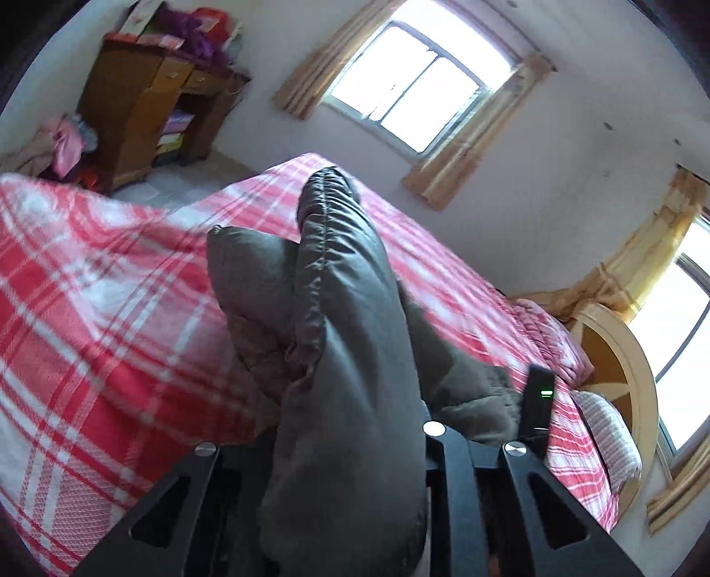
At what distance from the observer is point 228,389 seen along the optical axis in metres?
0.162

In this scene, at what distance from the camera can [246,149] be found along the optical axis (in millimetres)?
1857

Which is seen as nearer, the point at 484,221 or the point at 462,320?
the point at 462,320

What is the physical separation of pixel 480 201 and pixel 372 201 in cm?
150.2

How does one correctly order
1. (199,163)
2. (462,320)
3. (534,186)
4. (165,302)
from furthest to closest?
1. (534,186)
2. (199,163)
3. (462,320)
4. (165,302)

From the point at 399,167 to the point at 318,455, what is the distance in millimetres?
2316

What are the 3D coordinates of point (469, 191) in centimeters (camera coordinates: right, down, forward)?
(97.4, -99.1, 206.9)

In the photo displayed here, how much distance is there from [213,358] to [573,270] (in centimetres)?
261.7

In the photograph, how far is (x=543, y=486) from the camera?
0.048 metres

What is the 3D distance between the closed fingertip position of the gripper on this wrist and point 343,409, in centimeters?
6.2

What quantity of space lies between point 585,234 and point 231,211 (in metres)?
2.671

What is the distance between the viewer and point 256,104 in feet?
5.362

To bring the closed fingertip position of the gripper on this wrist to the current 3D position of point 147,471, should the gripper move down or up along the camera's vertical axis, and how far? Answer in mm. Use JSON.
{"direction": "down", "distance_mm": 51}

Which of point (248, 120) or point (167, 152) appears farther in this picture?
point (248, 120)

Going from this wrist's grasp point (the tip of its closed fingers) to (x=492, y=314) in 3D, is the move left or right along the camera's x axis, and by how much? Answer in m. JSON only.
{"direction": "right", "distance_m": 0.534}

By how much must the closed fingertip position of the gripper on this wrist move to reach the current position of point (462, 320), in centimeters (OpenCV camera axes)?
(27.4, -0.1, 54.1)

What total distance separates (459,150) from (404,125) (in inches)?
19.09

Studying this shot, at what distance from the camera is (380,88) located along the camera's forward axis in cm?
167.7

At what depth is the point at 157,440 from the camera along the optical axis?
10.7 centimetres

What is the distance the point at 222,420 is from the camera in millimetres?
144

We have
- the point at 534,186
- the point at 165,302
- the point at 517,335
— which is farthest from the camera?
the point at 534,186

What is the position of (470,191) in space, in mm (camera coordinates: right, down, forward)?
(982, -999, 2064)

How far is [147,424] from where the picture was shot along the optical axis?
0.359 feet

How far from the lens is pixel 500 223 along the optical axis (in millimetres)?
2208

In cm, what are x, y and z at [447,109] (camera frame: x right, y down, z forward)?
(76.2, -164.7, 175.2)

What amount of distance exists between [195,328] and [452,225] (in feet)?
7.898

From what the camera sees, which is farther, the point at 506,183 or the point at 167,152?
the point at 506,183
